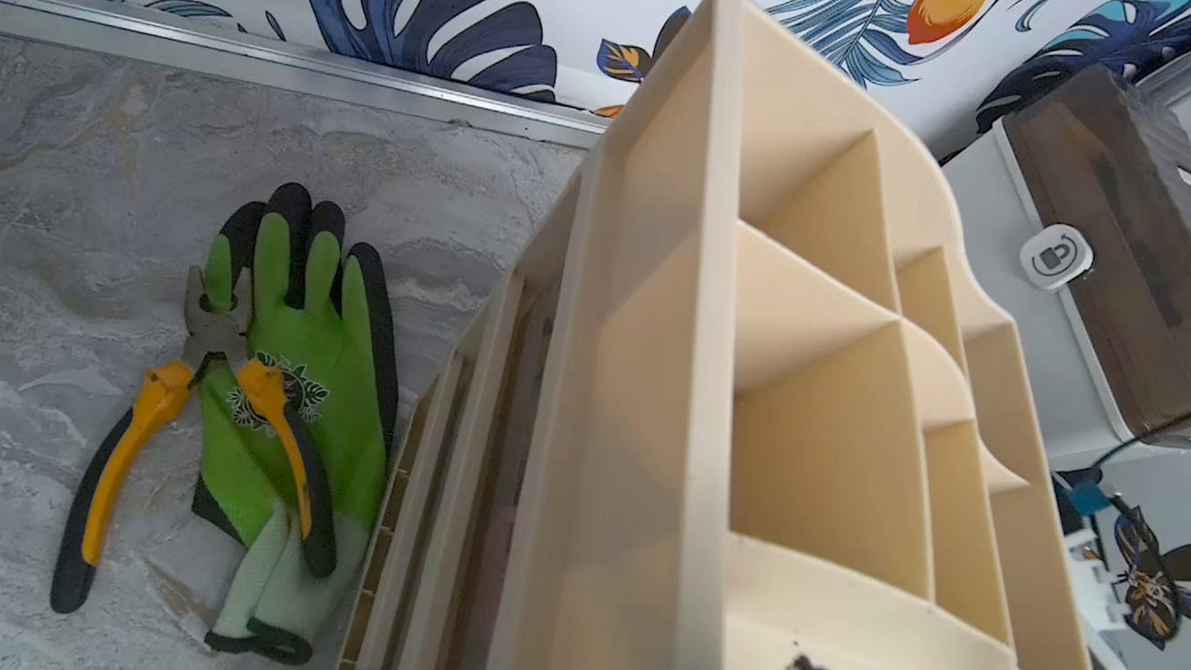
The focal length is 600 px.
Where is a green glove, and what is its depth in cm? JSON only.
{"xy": [324, 317], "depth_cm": 33.8}
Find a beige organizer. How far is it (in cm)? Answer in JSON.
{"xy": [724, 468], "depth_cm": 9.0}
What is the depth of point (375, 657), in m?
0.21
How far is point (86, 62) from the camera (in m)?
0.34
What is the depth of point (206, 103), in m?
0.36
